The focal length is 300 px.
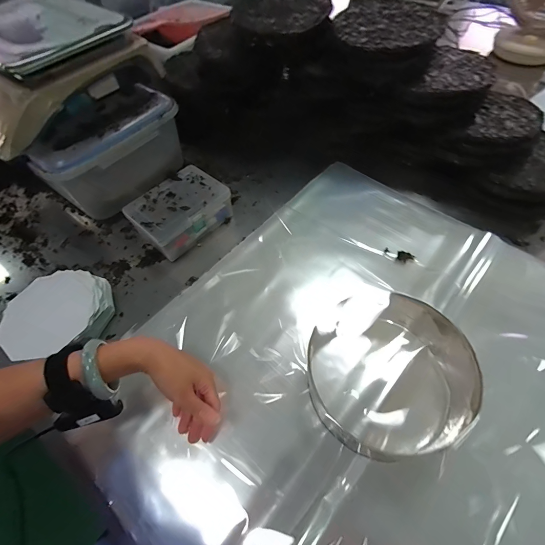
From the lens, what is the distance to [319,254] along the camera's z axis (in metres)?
0.567

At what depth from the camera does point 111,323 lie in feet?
1.711

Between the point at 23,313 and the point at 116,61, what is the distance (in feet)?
1.577

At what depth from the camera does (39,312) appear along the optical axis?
46.7cm

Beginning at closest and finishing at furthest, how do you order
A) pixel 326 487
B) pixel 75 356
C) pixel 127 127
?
pixel 75 356 < pixel 326 487 < pixel 127 127

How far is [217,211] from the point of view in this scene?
23.79 inches

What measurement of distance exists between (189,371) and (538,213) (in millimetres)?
716

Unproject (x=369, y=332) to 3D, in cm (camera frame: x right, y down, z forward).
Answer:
(15.7, 9.7, 48.2)

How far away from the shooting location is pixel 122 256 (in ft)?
1.969

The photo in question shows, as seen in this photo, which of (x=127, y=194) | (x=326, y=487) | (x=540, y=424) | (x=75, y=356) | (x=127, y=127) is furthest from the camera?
(x=127, y=194)

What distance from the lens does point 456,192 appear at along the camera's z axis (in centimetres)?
64.9

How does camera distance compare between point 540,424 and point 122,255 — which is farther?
point 122,255

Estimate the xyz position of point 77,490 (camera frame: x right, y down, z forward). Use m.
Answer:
(-0.314, 0.351, 0.476)

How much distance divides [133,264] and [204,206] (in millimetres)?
184

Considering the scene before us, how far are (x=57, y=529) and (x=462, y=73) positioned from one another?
105.4 cm

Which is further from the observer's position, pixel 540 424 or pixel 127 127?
pixel 127 127

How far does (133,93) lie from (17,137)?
24.2 cm

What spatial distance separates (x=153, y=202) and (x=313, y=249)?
1.060 feet

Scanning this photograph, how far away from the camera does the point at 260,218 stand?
2.128ft

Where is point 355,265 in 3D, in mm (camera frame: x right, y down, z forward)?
(156, -14, 556)

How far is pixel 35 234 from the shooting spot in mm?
639

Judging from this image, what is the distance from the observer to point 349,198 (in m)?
0.646
